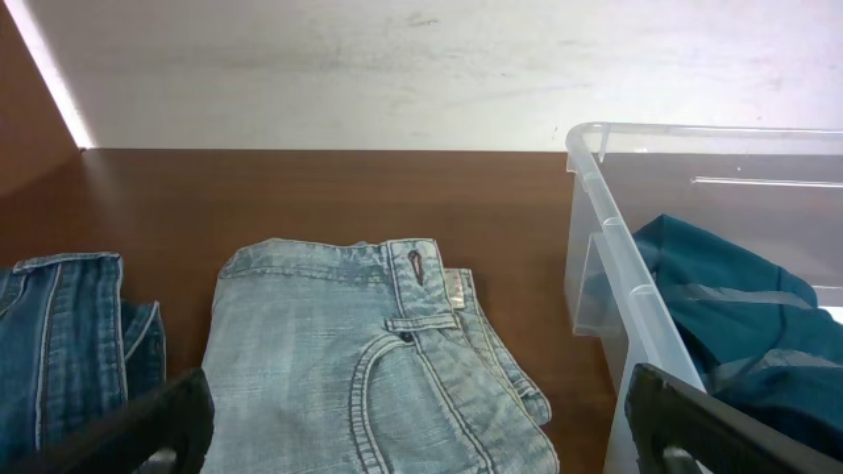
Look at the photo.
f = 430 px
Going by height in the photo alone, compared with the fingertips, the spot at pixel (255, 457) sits lower.
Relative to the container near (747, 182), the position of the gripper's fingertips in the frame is lower.
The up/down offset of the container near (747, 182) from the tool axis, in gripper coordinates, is 3.0 cm down.
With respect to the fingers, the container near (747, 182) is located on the right.
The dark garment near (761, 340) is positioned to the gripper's right.
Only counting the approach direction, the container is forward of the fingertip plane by 23.5 cm.
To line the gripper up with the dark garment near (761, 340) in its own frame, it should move 18.0 cm right and 7.5 cm down.
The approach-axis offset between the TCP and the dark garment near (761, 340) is 10.7 cm.
